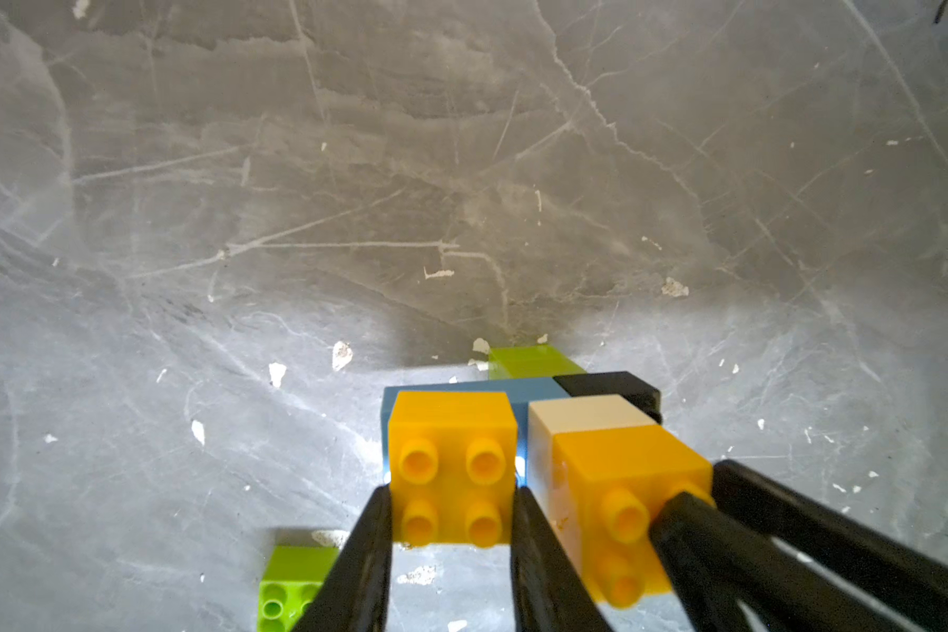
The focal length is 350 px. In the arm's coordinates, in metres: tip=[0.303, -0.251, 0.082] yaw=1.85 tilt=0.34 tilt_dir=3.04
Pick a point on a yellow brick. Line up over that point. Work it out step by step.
Yellow brick: pixel (450, 431)
Where the gripper would land: (445, 507)
Offset right in the picture ≈ 0.001 m
Offset up in the picture ≈ 0.024 m
Picture right, in the arm's axes = (cos(yaw), sin(yaw)) = (cos(1.85), sin(1.85)) = (-0.276, 0.961)
Picture up, in the arm's axes = (-sin(yaw), cos(yaw)) = (-0.961, -0.276)
Move = offset right * picture right + offset up * picture up = 0.001 * (-0.276, 0.961) + 0.024 * (-0.961, -0.276) = (-0.023, -0.006) m
Goal = tip + move = (0.303, -0.251) + (-0.023, -0.006) = (0.280, -0.257) m
Distance to move = sqrt((-0.023)^2 + (-0.006)^2) = 0.024 m
Lined up to begin with (within 0.02 m)? 0.024 >= 0.02, so no
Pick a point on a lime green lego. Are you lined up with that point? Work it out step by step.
Lime green lego: pixel (300, 565)
Where the gripper would land: (445, 507)
Offset right in the picture ≈ -0.060 m
Offset up in the picture ≈ -0.074 m
Picture right, in the arm's axes = (cos(yaw), sin(yaw)) = (cos(1.85), sin(1.85)) = (-0.276, 0.961)
Picture up, in the arm's axes = (-sin(yaw), cos(yaw)) = (-0.961, -0.276)
Move = offset right * picture right + offset up * picture up = -0.060 * (-0.276, 0.961) + (-0.074) * (-0.961, -0.276) = (0.088, -0.037) m
Goal = tip + move = (0.303, -0.251) + (0.088, -0.037) = (0.391, -0.288) m
Distance to move = sqrt(0.088^2 + (-0.037)^2) = 0.095 m
Lined up (within 0.02 m)? 0.095 >= 0.02, so no
